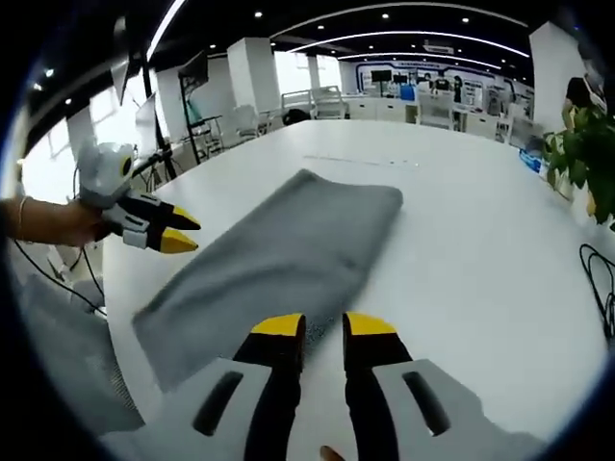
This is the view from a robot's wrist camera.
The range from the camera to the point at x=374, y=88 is 446.0cm.
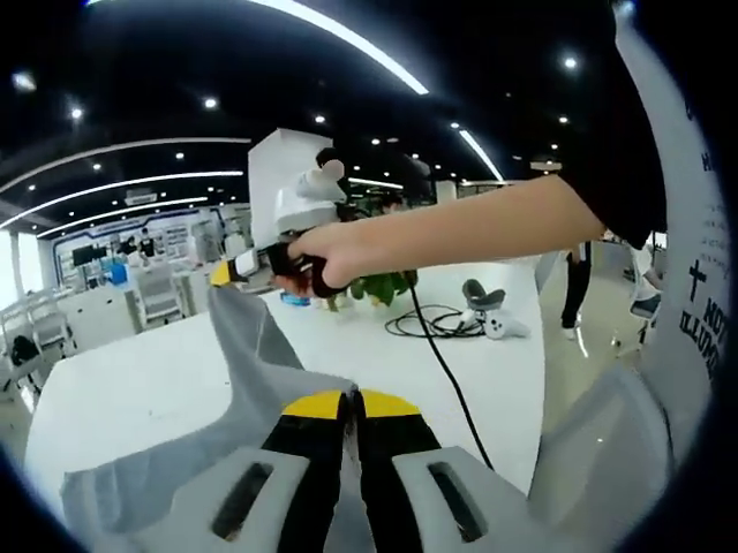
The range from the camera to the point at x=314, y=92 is 248.3cm.
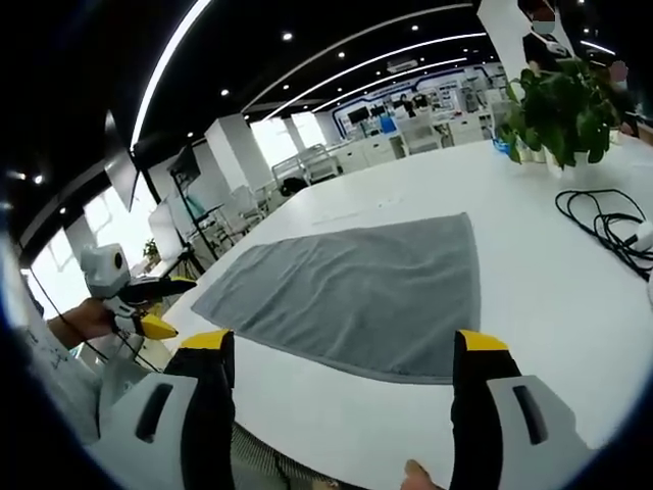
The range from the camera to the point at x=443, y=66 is 442.3cm.
